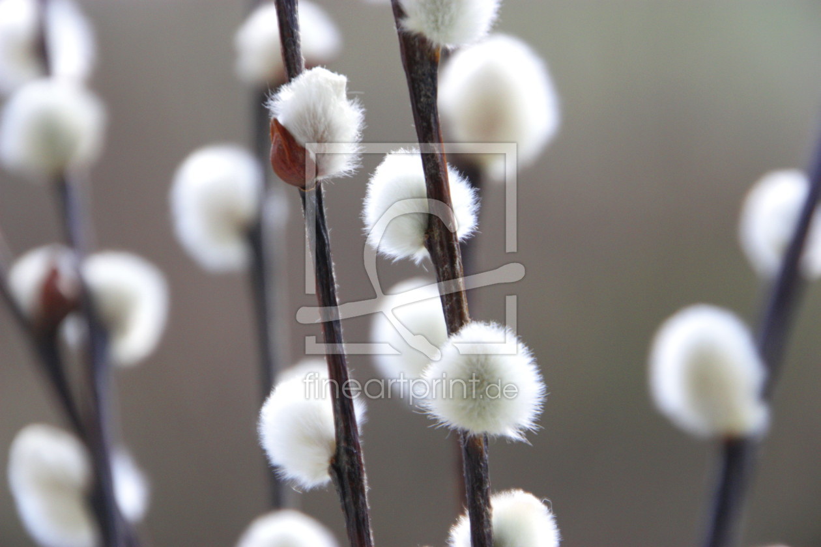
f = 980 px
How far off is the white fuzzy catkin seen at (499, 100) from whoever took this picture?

about 0.127 meters

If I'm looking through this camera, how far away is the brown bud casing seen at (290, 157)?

about 0.096 meters

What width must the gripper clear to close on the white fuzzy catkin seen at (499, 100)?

about 0.015 meters

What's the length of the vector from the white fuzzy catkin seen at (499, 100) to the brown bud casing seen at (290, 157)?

about 0.040 meters

